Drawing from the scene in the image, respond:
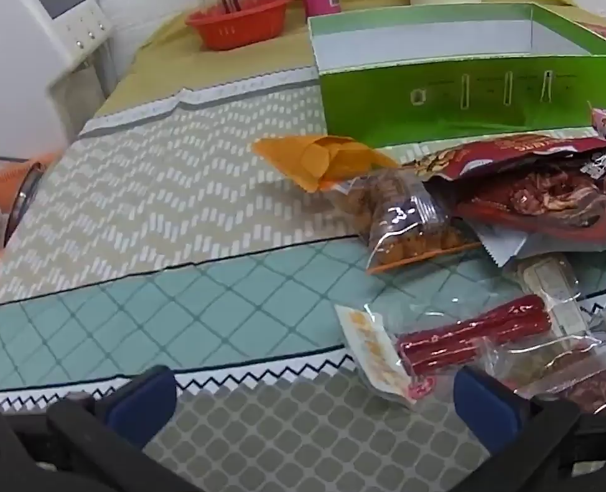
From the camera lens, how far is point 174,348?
24.3cm

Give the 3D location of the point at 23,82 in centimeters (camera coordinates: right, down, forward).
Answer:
(-45.2, -26.4, 61.4)

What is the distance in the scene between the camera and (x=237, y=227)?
31.6 cm

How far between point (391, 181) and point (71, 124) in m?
0.67

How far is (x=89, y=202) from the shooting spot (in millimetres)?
388

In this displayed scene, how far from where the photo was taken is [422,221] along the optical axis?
0.795 feet

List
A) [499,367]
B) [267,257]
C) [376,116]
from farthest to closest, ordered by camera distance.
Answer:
[376,116] > [267,257] > [499,367]

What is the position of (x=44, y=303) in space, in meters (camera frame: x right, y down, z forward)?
(-0.184, 0.040, 0.290)

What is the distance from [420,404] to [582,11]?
35.23 inches

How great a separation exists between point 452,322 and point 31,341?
0.854ft

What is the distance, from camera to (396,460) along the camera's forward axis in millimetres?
174

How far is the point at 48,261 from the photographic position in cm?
32.9

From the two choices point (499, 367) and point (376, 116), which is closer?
point (499, 367)

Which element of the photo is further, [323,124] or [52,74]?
[52,74]

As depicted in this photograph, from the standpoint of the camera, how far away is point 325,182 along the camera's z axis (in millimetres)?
277

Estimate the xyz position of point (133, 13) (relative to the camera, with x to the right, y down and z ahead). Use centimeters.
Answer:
(-33.7, -45.4, 78.4)

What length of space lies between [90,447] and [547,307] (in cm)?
21.2

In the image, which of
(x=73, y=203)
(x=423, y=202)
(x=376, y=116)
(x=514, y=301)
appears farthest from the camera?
(x=73, y=203)

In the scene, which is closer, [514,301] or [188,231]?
[514,301]

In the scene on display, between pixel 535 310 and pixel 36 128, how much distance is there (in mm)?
764

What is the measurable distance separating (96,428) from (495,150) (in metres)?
0.27

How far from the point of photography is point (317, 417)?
0.20m

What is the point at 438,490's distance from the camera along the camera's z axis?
15.9cm
